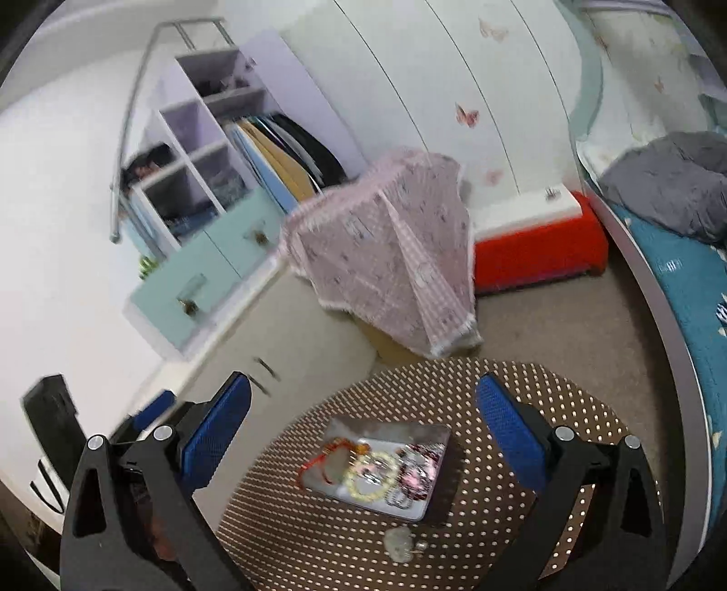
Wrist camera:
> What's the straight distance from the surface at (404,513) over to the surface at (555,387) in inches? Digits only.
8.3
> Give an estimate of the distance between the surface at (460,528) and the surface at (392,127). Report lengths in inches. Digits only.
61.3
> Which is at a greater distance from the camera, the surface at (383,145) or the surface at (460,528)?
surface at (383,145)
